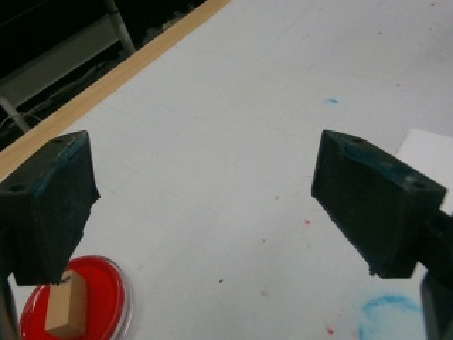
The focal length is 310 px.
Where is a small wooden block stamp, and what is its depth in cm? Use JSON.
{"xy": [67, 309], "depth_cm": 18.4}
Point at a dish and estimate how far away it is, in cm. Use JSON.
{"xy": [101, 279], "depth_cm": 21.8}
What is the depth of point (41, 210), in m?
0.073
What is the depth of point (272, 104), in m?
0.316
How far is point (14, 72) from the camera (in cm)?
143.9
